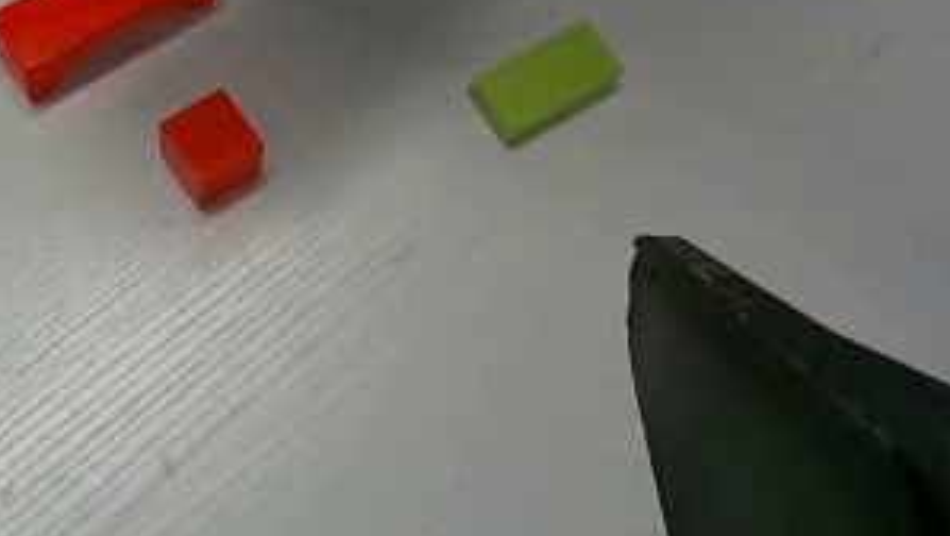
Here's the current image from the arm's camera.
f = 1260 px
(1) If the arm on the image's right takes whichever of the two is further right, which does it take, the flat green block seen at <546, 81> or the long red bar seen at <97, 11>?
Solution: the flat green block
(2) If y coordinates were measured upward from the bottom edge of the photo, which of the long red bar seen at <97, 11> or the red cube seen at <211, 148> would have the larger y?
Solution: the long red bar
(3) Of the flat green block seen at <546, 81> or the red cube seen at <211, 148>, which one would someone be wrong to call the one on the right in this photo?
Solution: the red cube
